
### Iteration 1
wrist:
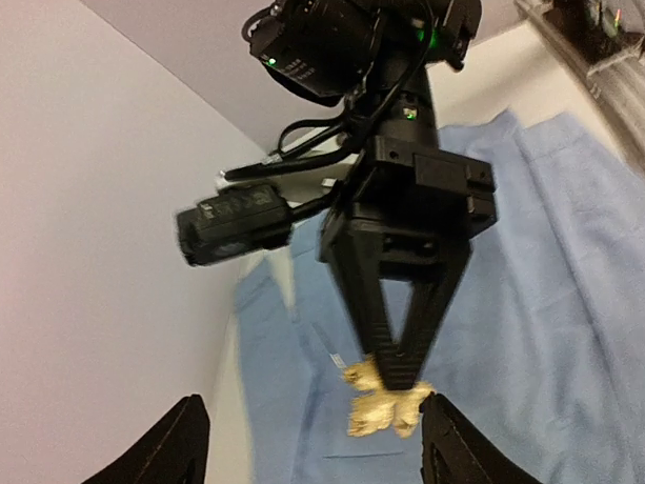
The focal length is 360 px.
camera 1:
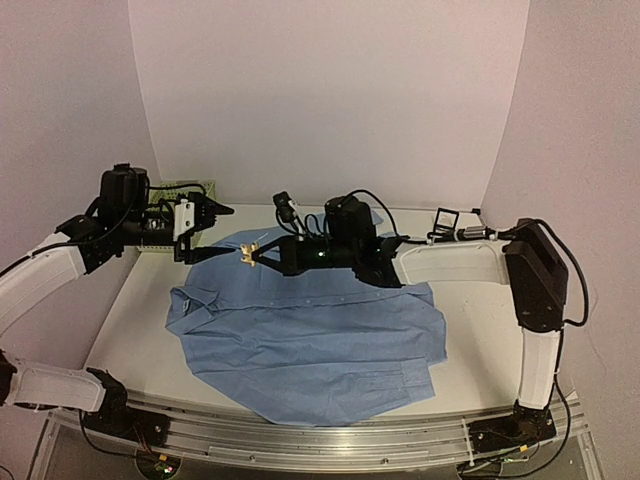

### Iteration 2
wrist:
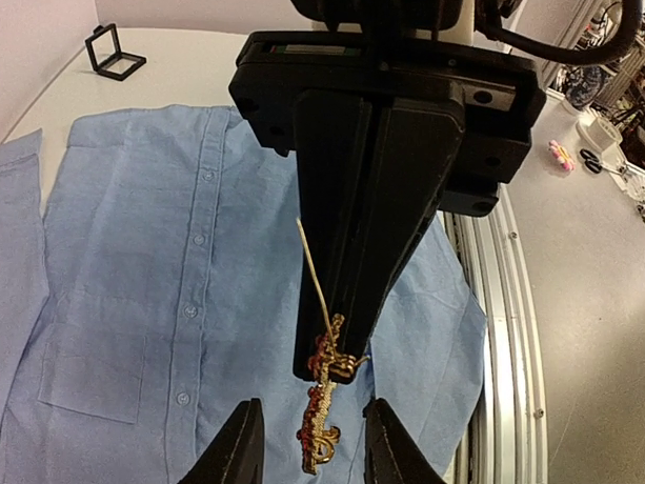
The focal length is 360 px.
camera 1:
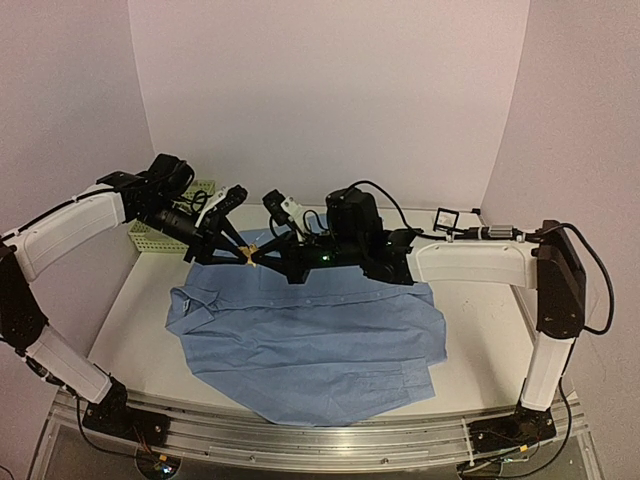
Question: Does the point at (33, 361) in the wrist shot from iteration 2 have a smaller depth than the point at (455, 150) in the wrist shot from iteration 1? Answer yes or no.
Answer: Yes

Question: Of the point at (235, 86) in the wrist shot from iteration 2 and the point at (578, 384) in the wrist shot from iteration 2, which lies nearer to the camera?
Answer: point at (235, 86) in the wrist shot from iteration 2

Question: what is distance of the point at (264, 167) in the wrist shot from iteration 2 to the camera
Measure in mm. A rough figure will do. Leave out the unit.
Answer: 438

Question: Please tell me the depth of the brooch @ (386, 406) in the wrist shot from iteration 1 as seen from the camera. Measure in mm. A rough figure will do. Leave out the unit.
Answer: 154

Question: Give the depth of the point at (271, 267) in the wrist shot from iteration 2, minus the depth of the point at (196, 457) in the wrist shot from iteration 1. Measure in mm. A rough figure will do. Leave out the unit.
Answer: 294

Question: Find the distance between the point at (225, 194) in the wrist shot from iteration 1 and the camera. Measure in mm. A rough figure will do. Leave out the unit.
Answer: 155

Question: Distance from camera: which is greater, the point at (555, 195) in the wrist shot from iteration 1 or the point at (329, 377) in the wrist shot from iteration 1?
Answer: point at (329, 377) in the wrist shot from iteration 1

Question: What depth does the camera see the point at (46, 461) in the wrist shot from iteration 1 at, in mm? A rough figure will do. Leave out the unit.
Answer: 346

